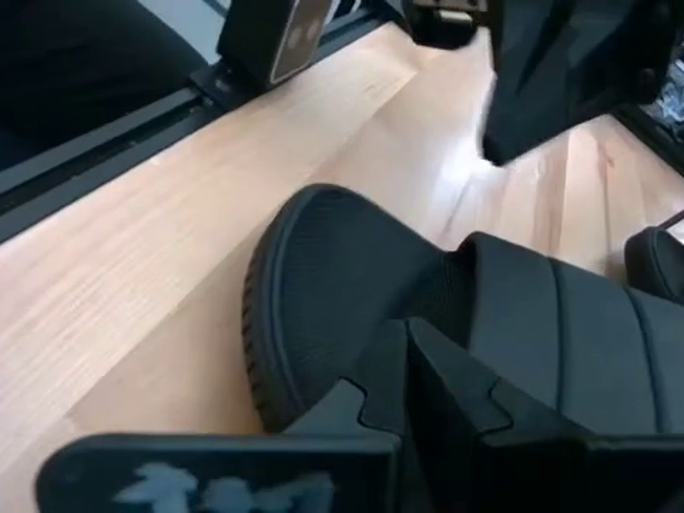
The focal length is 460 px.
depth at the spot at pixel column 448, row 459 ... 7 cm
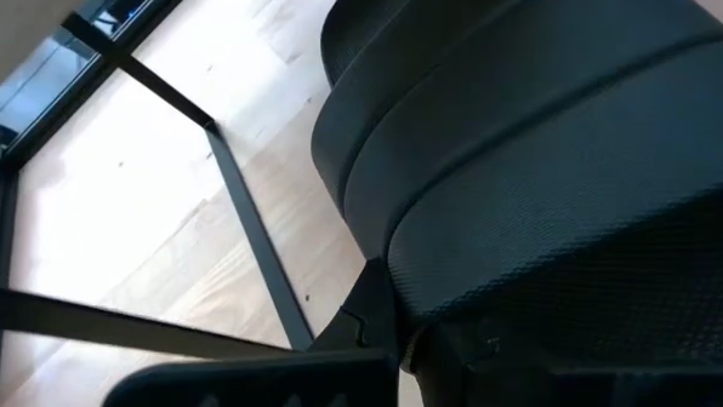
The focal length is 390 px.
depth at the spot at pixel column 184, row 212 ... 26 cm
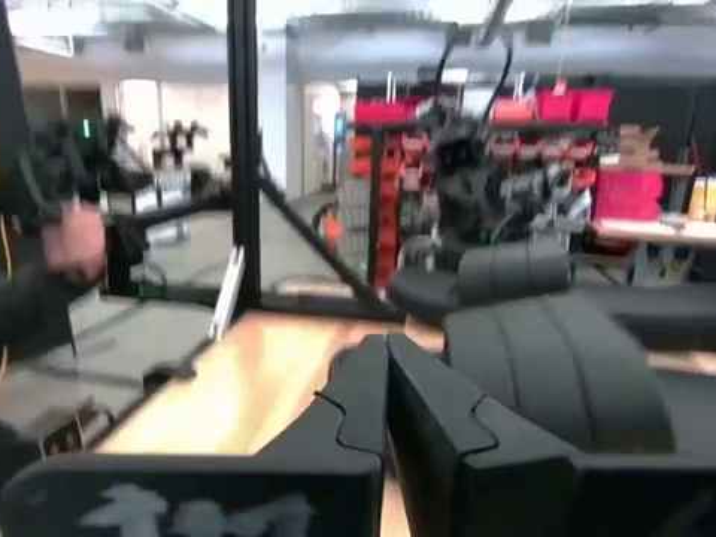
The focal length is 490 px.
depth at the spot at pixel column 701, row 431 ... 20 cm
